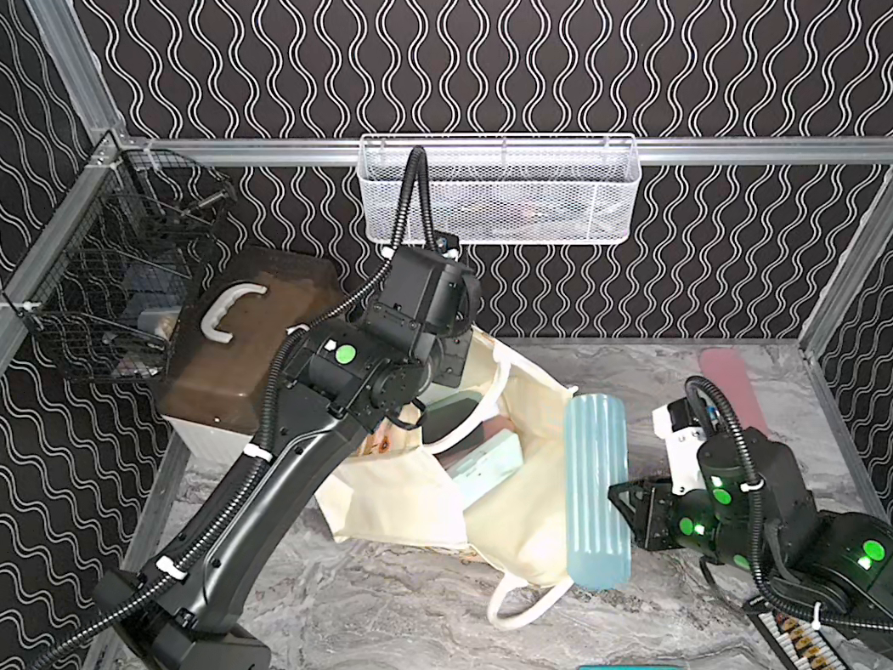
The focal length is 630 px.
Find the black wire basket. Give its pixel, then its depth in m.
(149, 217), 1.004 m
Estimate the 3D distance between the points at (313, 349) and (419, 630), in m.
0.539
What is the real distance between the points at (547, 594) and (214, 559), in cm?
55.1
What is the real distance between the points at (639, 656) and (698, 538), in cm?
36.5
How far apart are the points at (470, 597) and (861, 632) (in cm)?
54.5
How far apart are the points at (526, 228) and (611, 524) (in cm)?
45.2
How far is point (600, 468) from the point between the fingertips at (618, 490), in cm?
3.0
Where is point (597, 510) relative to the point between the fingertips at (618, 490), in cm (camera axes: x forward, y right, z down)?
0.8, -2.1, 2.4
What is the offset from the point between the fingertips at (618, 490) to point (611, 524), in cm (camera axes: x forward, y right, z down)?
-0.3, -0.8, 3.7
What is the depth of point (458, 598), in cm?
91.2
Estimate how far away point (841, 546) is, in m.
0.472
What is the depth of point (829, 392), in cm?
121.8
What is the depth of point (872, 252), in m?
1.074
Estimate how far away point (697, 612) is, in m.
0.896
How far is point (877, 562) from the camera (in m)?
0.460
